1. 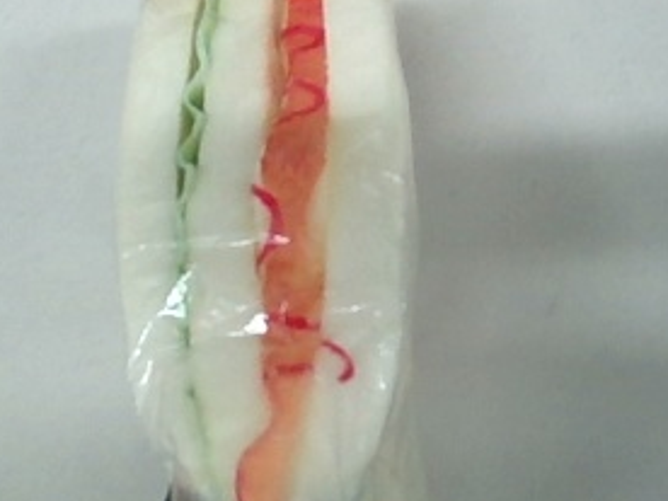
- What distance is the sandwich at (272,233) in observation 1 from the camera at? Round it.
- Somewhere near 0.14 metres.
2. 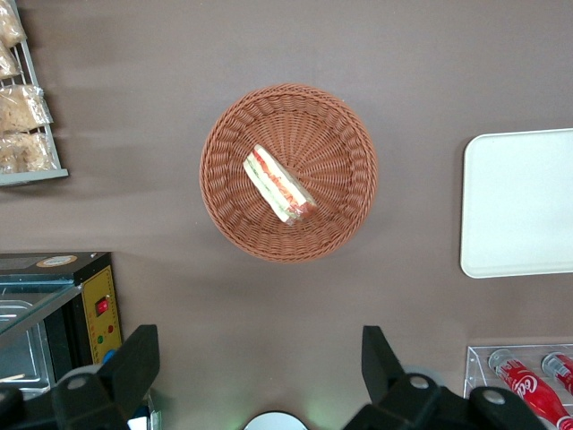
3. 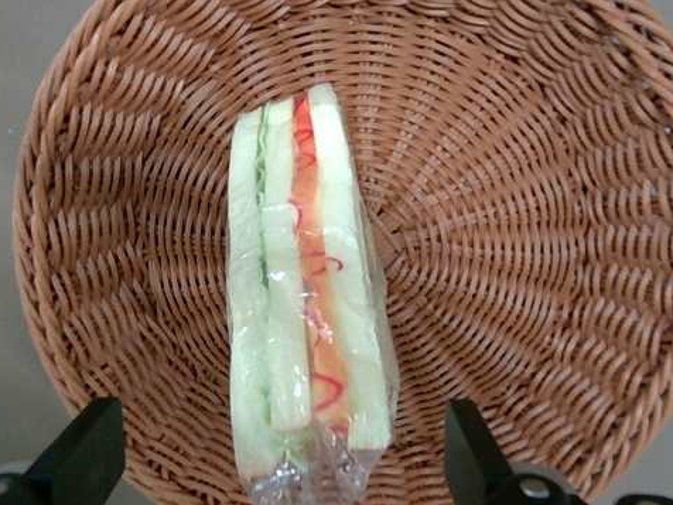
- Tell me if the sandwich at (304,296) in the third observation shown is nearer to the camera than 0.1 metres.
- Nope
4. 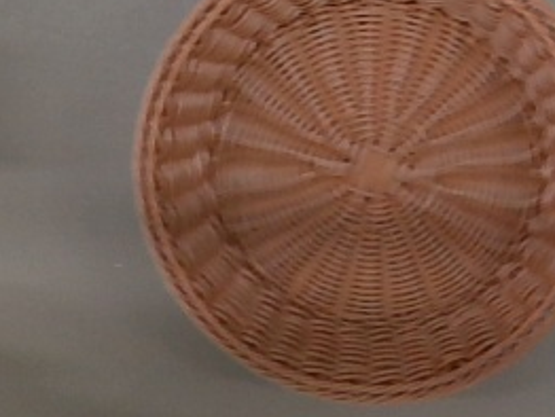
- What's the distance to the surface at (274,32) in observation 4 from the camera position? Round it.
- 0.54 metres, roughly.
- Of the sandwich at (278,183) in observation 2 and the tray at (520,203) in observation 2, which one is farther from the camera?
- It would be the tray.
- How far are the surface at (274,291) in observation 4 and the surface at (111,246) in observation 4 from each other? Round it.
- approx 0.12 metres
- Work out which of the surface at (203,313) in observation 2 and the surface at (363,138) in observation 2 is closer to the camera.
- The surface at (363,138) in observation 2, it seems.
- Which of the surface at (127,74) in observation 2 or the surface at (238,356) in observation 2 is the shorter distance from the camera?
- The nearer one is the surface at (127,74) in observation 2.
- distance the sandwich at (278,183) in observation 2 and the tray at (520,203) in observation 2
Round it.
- I'd say 0.45 metres.
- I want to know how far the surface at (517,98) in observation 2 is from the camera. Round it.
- Roughly 0.59 metres.
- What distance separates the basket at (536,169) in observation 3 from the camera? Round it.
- The depth is 0.26 metres.
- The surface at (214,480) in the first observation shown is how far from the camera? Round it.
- It's 0.13 metres away.
